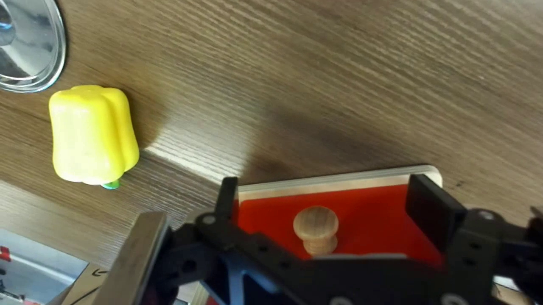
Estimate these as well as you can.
How far would I have to move to get from the round wooden knob at (316,222) to pixel (444,203) in a straight line in cm? Leave out the unit. 6.0
How far would I have to move to get from pixel (452,266) to pixel (20,194) in a straight line in cm? Leave out the unit. 33.2
How far would I have to move to get from pixel (101,175) to pixel (443,51) in a straight line in cm? Leave out the unit. 20.9
How far would I have to move to get from pixel (114,228) to pixel (525,222) in a straight line in cm? Leave out the unit. 32.3
